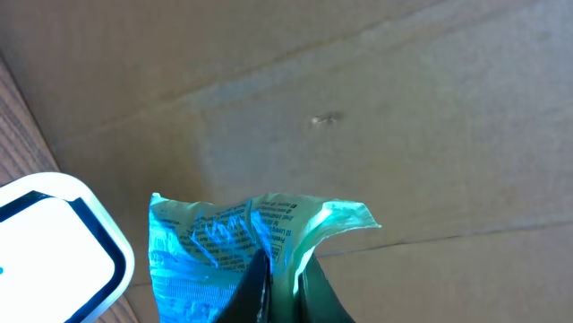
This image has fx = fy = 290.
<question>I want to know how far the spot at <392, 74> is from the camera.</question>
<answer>about 0.176 metres</answer>
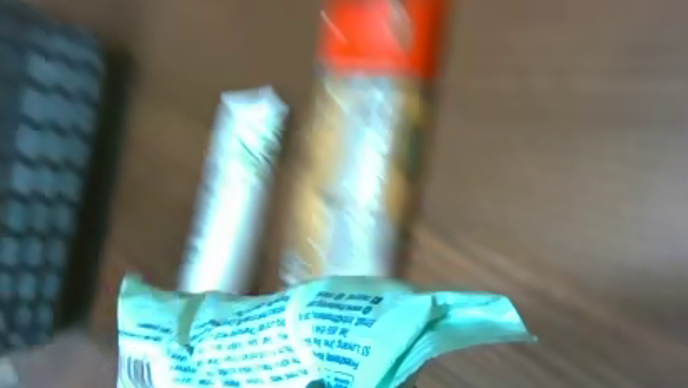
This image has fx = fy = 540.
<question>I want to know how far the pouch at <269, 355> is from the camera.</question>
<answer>about 0.098 metres</answer>
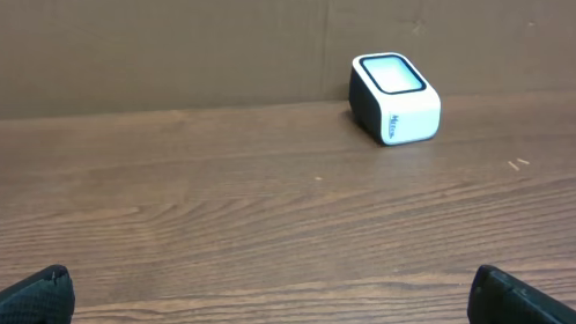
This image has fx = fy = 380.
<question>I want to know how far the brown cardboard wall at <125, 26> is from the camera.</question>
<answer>about 0.548 metres</answer>
